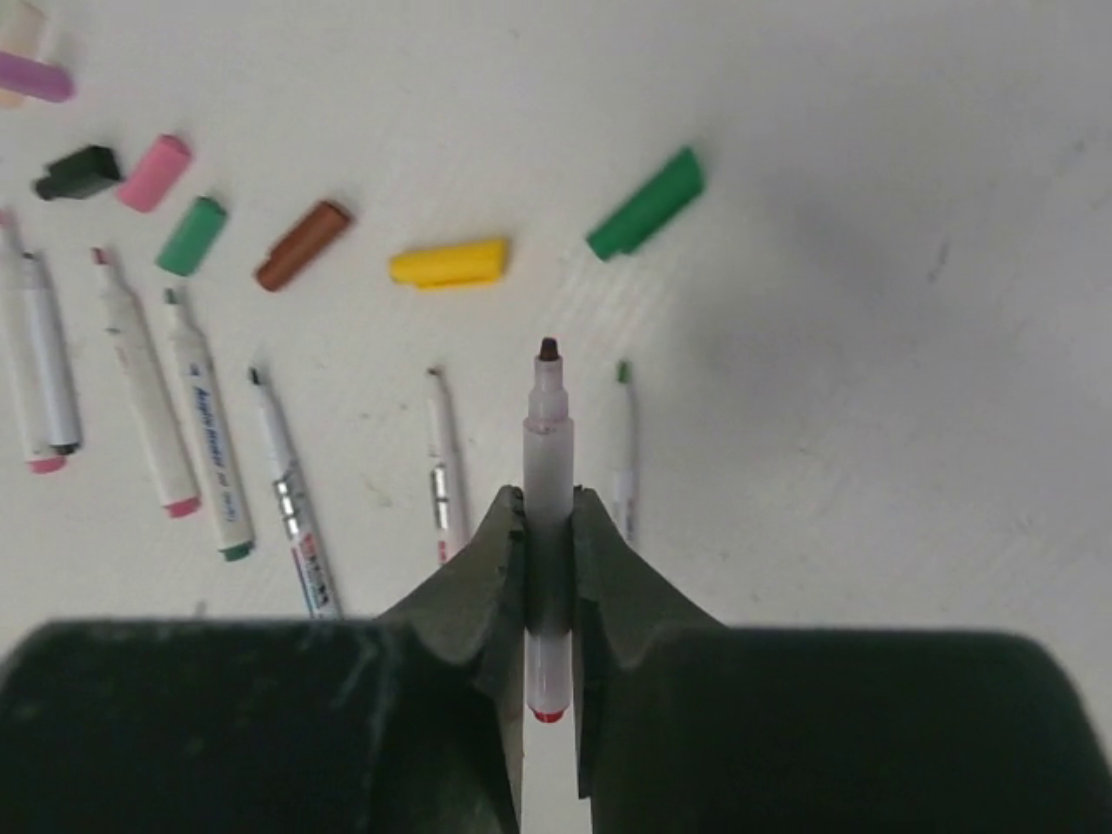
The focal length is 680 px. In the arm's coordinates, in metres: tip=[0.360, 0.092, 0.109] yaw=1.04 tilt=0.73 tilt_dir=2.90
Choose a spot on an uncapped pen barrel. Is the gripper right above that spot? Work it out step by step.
Uncapped pen barrel: pixel (549, 424)
Going straight down, the gripper lands at: (618, 426)
Gap right in the picture ≈ 0.006 m (measured parallel to the ground, though from here the point appears left of the landing spot)
Gap up in the picture ≈ 0.023 m
Picture right, in the arm's axes = (cos(yaw), sin(yaw)) = (cos(1.04), sin(1.04)) = (0.506, 0.862)
Picture up, in the arm's axes = (-sin(yaw), cos(yaw)) = (-0.862, 0.506)
Move = gap right × picture right + gap up × picture up = 0.006 × (0.506, 0.862) + 0.023 × (-0.862, 0.506) = (-0.017, 0.017) m
Goal = tip + move = (0.360, 0.092) + (-0.017, 0.017) = (0.343, 0.109) m
Length of the move = √((-0.017)² + 0.017²) = 0.024 m
Lined up (within 0.02 m)? 0.024 ≥ 0.02, so no
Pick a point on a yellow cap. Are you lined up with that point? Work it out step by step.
Yellow cap: pixel (450, 261)
Going straight down, the gripper lands at: (618, 426)
Gap right in the picture ≈ -0.056 m
Gap up in the picture ≈ 0.055 m
Picture right, in the arm's axes = (cos(yaw), sin(yaw)) = (cos(1.04), sin(1.04)) = (0.506, 0.862)
Picture up, in the arm's axes = (-sin(yaw), cos(yaw)) = (-0.862, 0.506)
Move = gap right × picture right + gap up × picture up = -0.056 × (0.506, 0.862) + 0.055 × (-0.862, 0.506) = (-0.076, -0.020) m
Goal = tip + move = (0.360, 0.092) + (-0.076, -0.020) = (0.284, 0.072) m
Length of the move = √((-0.076)² + (-0.020)²) = 0.079 m
Lined up (within 0.02 m)? 0.079 ≥ 0.02, so no
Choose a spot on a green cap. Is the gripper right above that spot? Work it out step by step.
Green cap: pixel (645, 204)
Going straight down, the gripper lands at: (618, 426)
Gap right in the picture ≈ 0.009 m
Gap up in the picture ≈ 0.072 m
Picture right, in the arm's axes = (cos(yaw), sin(yaw)) = (cos(1.04), sin(1.04)) = (0.506, 0.862)
Picture up, in the arm's axes = (-sin(yaw), cos(yaw)) = (-0.862, 0.506)
Move = gap right × picture right + gap up × picture up = 0.009 × (0.506, 0.862) + 0.072 × (-0.862, 0.506) = (-0.058, 0.044) m
Goal = tip + move = (0.360, 0.092) + (-0.058, 0.044) = (0.302, 0.136) m
Length of the move = √((-0.058)² + 0.044²) = 0.073 m
Lined up (within 0.02 m)? 0.073 ≥ 0.02, so no
